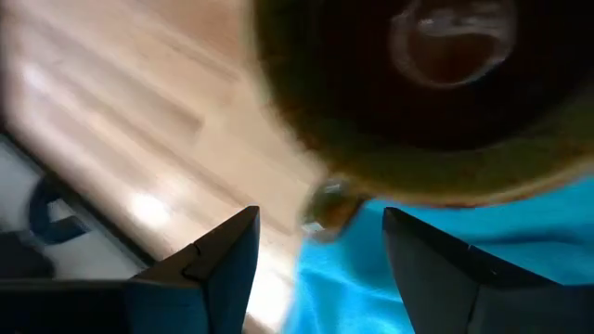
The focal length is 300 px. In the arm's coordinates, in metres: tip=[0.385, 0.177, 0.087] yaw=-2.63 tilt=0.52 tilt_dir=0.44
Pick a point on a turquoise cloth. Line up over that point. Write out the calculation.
Turquoise cloth: at (535, 231)
Where the gripper would land: (326, 222)
Error right in the picture ~ 0.077 m
Error up in the picture ~ -0.024 m
Picture right, in the arm's axes = (cos(yaw), sin(yaw)) = (cos(-2.63), sin(-2.63)) = (-0.872, -0.490)
Picture up, in the arm's axes = (-sin(yaw), cos(yaw)) = (0.490, -0.872)
Move = error right * picture right + error up * picture up = 0.077 * (-0.872, -0.490) + (-0.024) * (0.490, -0.872) = (-0.079, -0.017) m
Goal = tip + move = (0.385, 0.177) + (-0.079, -0.017) = (0.306, 0.160) m
Length of the move = sqrt((-0.079)**2 + (-0.017)**2) = 0.081 m
Lined up to begin with (within 0.02 m)? 0.081 >= 0.02, so no
